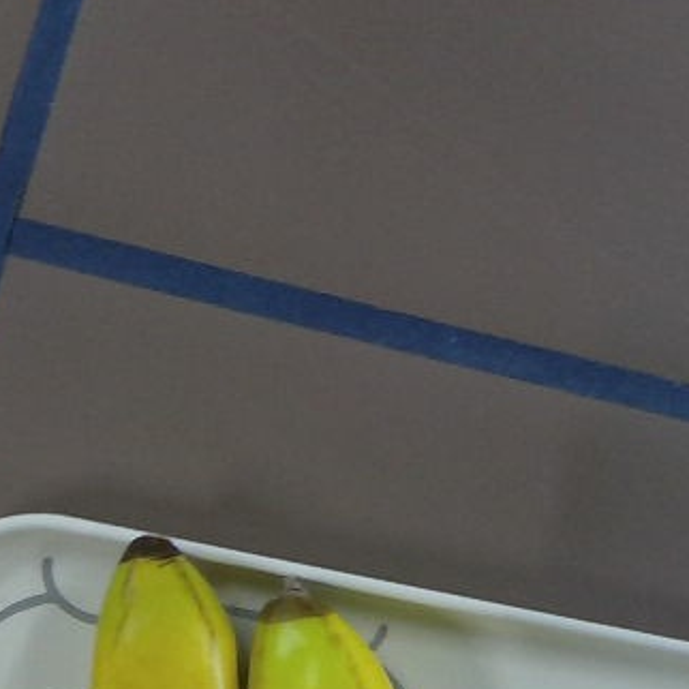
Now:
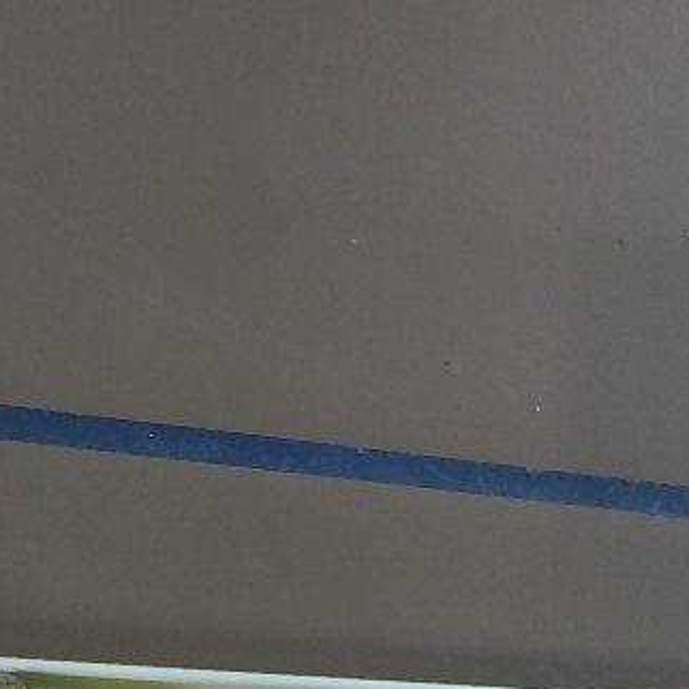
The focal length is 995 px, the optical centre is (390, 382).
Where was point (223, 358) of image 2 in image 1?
[537, 264]
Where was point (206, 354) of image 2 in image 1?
[519, 257]
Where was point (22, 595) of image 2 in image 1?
[302, 497]
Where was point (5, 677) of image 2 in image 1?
[289, 582]
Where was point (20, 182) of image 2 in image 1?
[338, 46]
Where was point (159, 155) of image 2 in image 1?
[489, 30]
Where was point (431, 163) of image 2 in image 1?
out of view
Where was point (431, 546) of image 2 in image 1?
out of view
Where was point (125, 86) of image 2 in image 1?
out of view
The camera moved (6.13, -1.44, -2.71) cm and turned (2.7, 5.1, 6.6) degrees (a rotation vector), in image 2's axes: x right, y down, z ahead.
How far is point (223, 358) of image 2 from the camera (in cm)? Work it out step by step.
Same point in image 1: (537, 264)
Lens distortion: small
Corrected for the turn = (537, 264) rotated by (-2.7, -5.1, -6.6) degrees = (436, 301)
Shift in x = 436 − 223 = 213 px
Pixels from centre = 436 − 390 = 46 px
Depth = (focal length × move right − pixels from centre × move ahead) ÷ shift = (995 × 6.13 − 46 × (-2.71)) ÷ 213 = (6099.35 − (-124.66)) ÷ 213 = 6224.01 ÷ 213 = 29.2 cm
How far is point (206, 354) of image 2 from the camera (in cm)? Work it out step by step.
Same point in image 1: (519, 257)
Lens distortion: small
Corrected for the turn = (519, 257) rotated by (-2.7, -5.1, -6.6) degrees = (417, 296)
Shift in x = 417 − 206 = 211 px
Pixels from centre = 417 − 390 = 27 px
Depth = (focal length × move right − pixels from centre × move ahead) ÷ shift = (995 × 6.13 − 27 × (-2.71)) ÷ 211 = (6099.35 − (-73.17)) ÷ 211 = 6172.52 ÷ 211 = 29.3 cm
